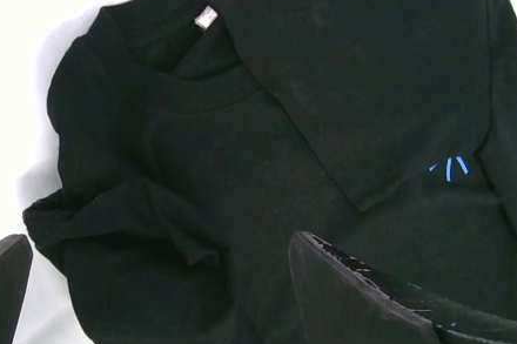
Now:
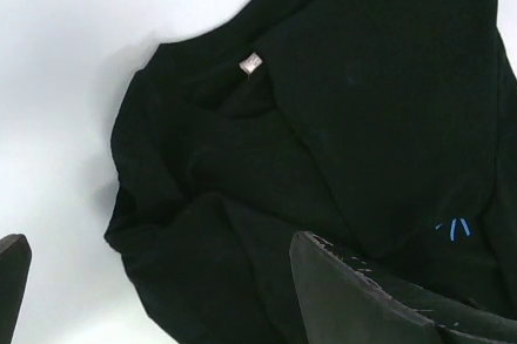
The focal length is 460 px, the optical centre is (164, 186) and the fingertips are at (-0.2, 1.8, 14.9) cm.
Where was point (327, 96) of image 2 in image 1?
[294, 43]
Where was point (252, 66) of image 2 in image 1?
[207, 20]
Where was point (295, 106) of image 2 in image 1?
[260, 58]
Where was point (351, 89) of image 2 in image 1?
[321, 33]
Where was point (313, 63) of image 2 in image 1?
[275, 9]
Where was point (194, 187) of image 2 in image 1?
[153, 156]
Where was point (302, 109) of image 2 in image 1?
[268, 61]
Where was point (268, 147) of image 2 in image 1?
[234, 105]
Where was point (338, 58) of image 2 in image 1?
out of view
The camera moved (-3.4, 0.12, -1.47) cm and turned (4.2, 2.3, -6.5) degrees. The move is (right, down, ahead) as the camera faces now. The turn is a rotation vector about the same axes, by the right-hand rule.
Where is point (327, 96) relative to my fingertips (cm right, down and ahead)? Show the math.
In image 1: (294, 43)
Lens distortion: small
With the camera's turn undone = (294, 43) rotated by (-4.2, -2.3, 6.5) degrees = (285, 95)
Shift in x = 285 - 327 = -42 px
Pixels from centre = 285 - 164 = 121 px
Depth = (focal length × move right - pixels from centre × move ahead) / shift = (460 × (-3.4) - 121 × (-1.47)) / (-42) = (-1564 - (-177.87)) / (-42) = -1386.13 / (-42) = 33.0 cm
Right of the camera = (x - centre x) × depth / focal length = (327 - 164) × 33.0 / 460 = 11.7 cm
Down from the camera = (y - centre y) × depth / focal length = (96 - 186) × 33.0 / 460 = -6.5 cm
Offset = (right, down, depth) - fingertips = (11.7, -6.5, 33.0) - (-0.2, 1.8, 14.9) = (11.9, -8.3, 18.1) cm
Between the fingers? no
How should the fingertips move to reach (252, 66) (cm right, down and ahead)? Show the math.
In image 1: (207, 20)
Lens distortion: small
With the camera's turn undone = (207, 20) rotated by (-4.2, -2.3, 6.5) degrees = (204, 62)
Shift in x = 204 - 252 = -48 px
Pixels from centre = 204 - 164 = 40 px
Depth = (focal length × move right - pixels from centre × move ahead) / shift = (460 × (-3.4) - 40 × (-1.47)) / (-48) = (-1564 - (-58.8)) / (-48) = -1505.2 / (-48) = 31.4 cm
Right of the camera = (x - centre x) × depth / focal length = (252 - 164) × 31.4 / 460 = 6.0 cm
Down from the camera = (y - centre y) × depth / focal length = (66 - 186) × 31.4 / 460 = -8.2 cm
Offset = (right, down, depth) - fingertips = (6.0, -8.2, 31.4) - (-0.2, 1.8, 14.9) = (6.2, -10.0, 16.5) cm
Between the fingers? no
